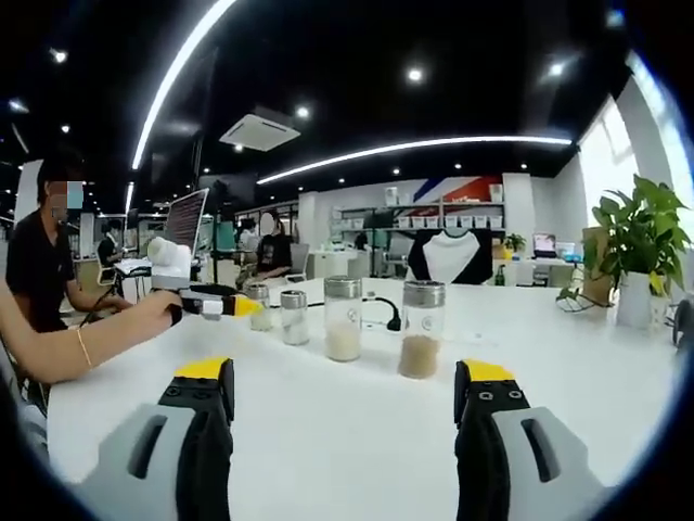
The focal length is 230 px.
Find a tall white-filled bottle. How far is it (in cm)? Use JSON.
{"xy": [343, 317], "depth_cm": 30.7}
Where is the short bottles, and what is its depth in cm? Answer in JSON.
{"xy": [293, 317], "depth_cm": 35.9}
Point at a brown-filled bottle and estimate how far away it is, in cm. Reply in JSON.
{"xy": [421, 328], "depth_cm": 25.7}
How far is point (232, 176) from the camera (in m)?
1.884
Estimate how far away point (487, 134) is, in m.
3.024
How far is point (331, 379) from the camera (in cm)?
26.8
